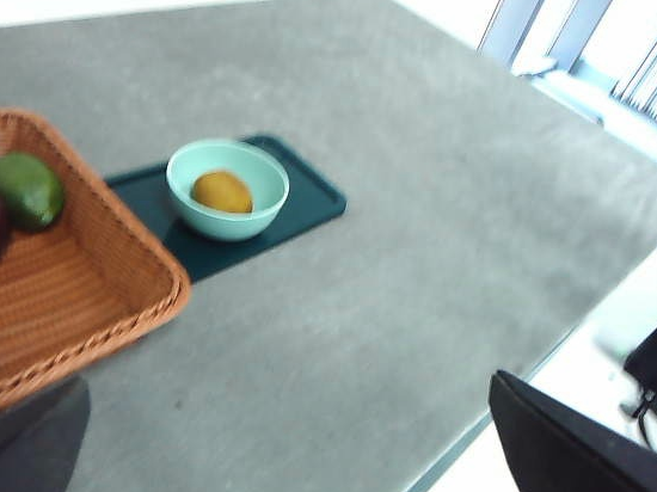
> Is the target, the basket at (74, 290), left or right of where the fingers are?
Left.
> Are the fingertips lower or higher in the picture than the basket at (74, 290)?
Lower.
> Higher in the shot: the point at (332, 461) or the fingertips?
The fingertips.
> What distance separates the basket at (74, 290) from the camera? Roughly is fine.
About 464 mm.
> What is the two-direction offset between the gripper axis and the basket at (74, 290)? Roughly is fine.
187 mm left, 118 mm down.
